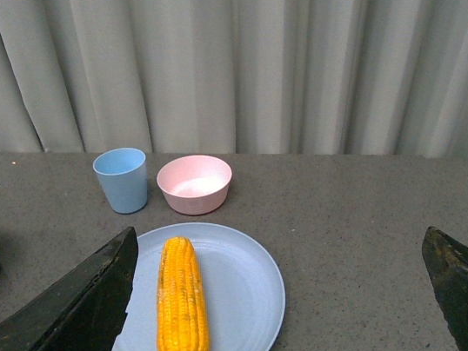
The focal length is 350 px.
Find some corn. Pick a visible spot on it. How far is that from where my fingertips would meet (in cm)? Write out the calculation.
Where the fingertips would meet: pixel (272, 235), depth ≈ 10.0 cm
Corn: pixel (183, 297), depth ≈ 35.2 cm
Forward = object depth − fingertip depth = 35.2 − 10.0 = 25.2 cm
Right of the fingertips ≈ -7.1 cm
Down from the fingertips ≈ 12.0 cm
Total distance = √(forward² + right² + down²) = √(25.2² + (-7.1)² + 12.0²) = 28.8 cm
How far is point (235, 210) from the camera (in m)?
0.551
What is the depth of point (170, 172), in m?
0.586
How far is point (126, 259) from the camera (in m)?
0.090
